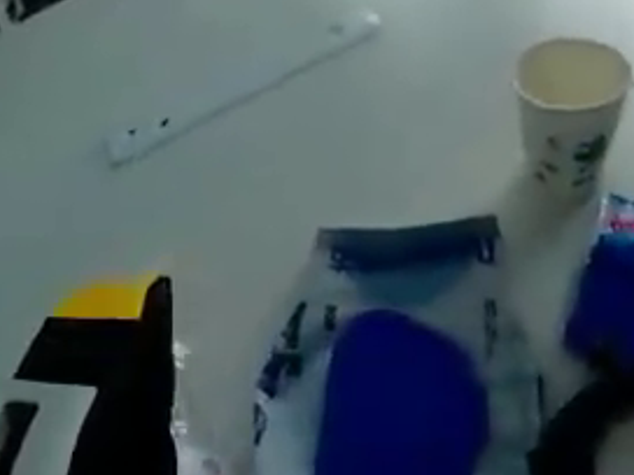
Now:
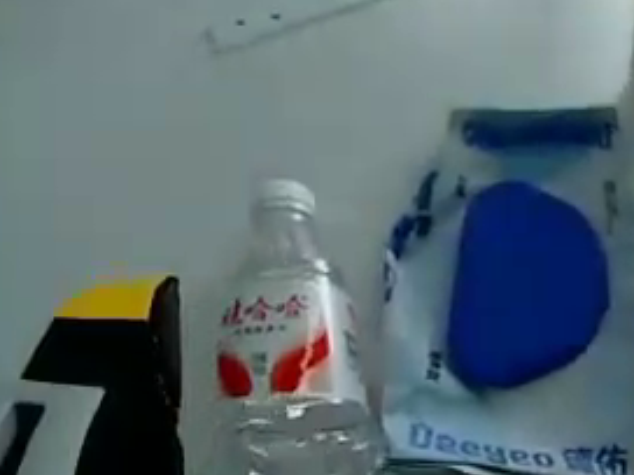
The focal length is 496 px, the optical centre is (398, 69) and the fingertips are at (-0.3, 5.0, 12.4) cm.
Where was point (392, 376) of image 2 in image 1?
out of view
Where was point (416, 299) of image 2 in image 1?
[287, 439]
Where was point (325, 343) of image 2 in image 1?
out of view
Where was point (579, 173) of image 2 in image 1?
[456, 293]
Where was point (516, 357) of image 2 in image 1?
out of view
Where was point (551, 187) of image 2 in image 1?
[423, 314]
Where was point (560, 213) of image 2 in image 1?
[432, 343]
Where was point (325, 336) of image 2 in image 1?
out of view
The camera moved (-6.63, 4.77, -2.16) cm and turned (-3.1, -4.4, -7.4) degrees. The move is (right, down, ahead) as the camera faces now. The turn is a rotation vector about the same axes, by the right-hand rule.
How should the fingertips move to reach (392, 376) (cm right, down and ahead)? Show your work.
In image 1: out of view, so can't triangulate
Depth by eye ≈ 17.3 cm
Right of the camera ≈ -0.3 cm
Down from the camera ≈ 12.4 cm
From the fingertips = (right, down, depth) - fingertips = (-0.3, 12.4, 17.3) - (-0.3, 5.0, 12.4) = (0.0, 7.4, 4.9) cm
Between the fingers? no
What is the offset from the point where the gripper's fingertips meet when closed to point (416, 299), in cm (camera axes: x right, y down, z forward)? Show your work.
In image 1: (287, 439)
Lens distortion: too large to triangulate
Depth by eye ≈ 21.2 cm
Right of the camera ≈ 0.8 cm
Down from the camera ≈ 10.6 cm
From the fingertips = (right, down, depth) - fingertips = (0.8, 10.6, 21.2) - (-0.3, 5.0, 12.4) = (1.1, 5.6, 8.8) cm
Between the fingers? no
